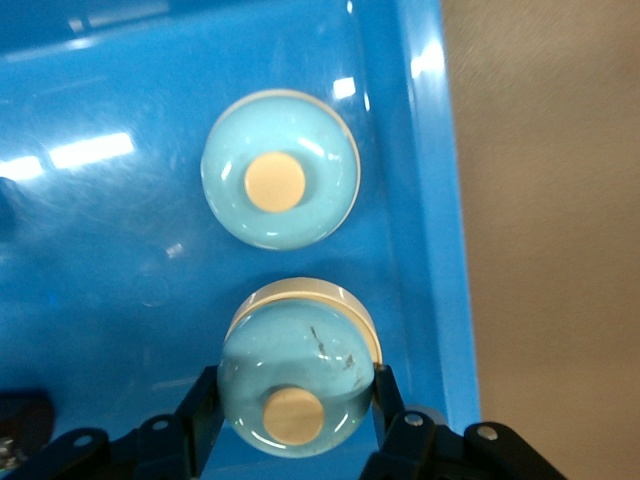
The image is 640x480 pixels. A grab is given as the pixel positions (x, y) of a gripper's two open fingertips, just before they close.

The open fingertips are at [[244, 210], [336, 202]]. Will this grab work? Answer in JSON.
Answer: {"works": false, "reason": "too_narrow"}

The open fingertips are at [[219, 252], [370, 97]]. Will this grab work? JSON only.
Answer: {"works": true}

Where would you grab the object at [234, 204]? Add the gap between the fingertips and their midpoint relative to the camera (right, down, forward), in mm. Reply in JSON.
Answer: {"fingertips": [[201, 93], [357, 235]], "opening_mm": 82, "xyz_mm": [-16, -29, 153]}

